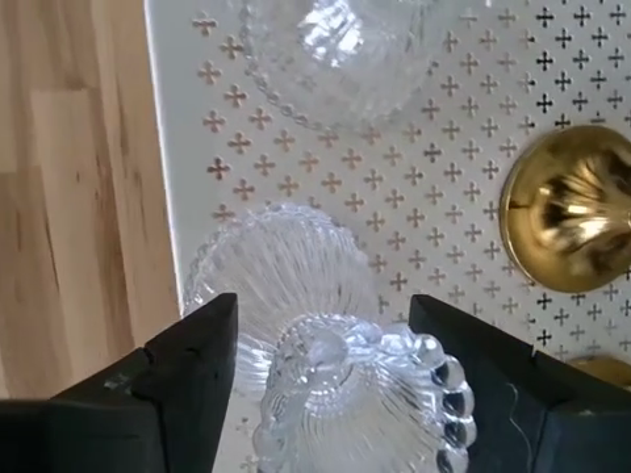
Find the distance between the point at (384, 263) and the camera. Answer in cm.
16.6 centimetres

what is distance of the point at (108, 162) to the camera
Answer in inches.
11.1 inches

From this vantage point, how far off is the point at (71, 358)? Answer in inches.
11.5 inches

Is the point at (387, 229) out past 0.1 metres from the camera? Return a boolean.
true

